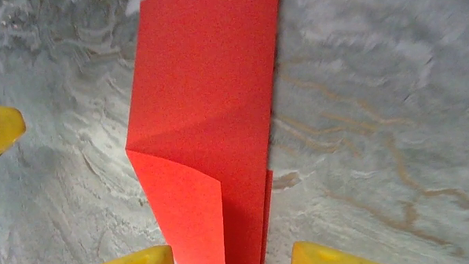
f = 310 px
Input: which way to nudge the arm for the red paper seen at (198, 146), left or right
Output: left
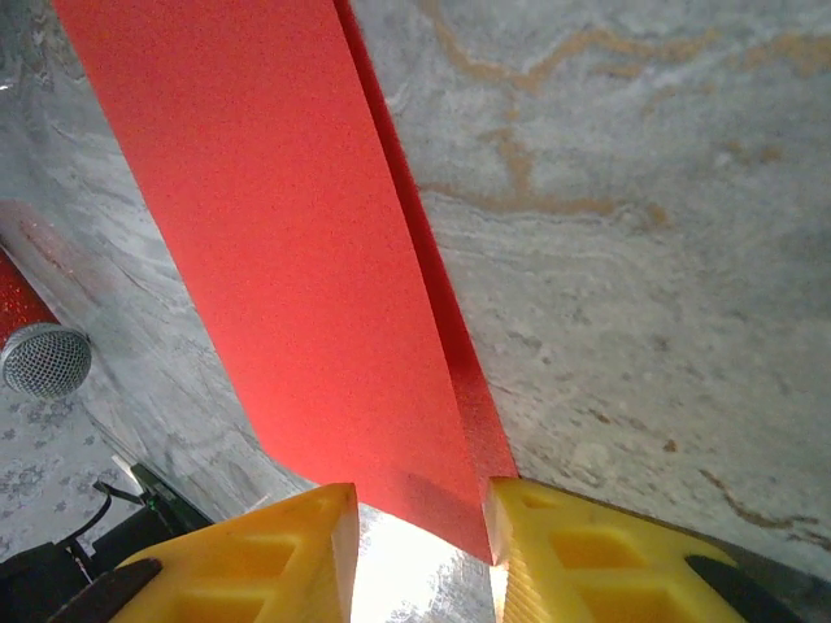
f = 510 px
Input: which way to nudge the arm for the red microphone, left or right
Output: left
